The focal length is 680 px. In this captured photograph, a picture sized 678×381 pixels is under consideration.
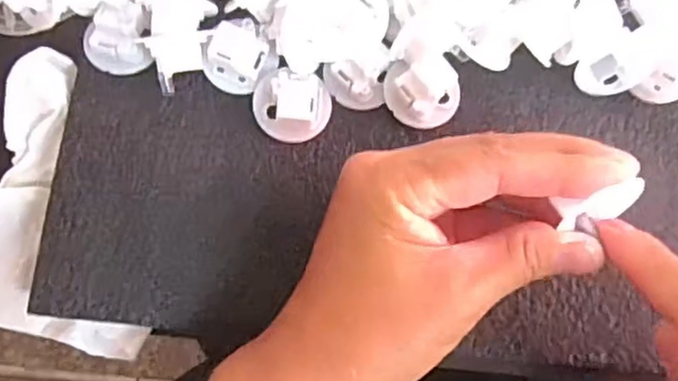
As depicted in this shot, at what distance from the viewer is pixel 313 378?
0.226m

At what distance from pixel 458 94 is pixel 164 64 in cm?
12.6

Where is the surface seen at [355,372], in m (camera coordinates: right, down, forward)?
(0.005, 0.060, 0.225)

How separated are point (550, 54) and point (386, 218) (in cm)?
11.8

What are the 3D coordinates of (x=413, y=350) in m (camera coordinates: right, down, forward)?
(0.025, 0.053, 0.225)

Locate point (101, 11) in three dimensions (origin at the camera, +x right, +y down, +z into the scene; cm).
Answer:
(-9.9, -7.4, 28.2)

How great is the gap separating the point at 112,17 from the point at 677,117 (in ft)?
0.804

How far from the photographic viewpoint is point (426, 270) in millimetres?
223

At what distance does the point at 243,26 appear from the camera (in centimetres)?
28.6

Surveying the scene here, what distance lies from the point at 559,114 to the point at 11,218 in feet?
0.782

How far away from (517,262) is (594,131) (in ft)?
0.323

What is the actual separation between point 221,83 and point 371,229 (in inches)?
4.26

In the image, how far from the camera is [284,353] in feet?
0.764

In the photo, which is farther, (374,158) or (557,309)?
(557,309)

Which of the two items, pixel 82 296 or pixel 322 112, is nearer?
pixel 82 296

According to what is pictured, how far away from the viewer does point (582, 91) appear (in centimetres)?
30.0

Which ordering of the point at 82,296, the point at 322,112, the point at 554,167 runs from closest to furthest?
the point at 554,167
the point at 82,296
the point at 322,112

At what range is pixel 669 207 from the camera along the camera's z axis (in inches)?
11.38

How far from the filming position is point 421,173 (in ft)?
0.724

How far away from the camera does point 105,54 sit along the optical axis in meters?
0.285

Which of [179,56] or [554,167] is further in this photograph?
[179,56]

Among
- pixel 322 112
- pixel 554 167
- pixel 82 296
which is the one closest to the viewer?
pixel 554 167

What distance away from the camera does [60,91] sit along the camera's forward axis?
288 millimetres
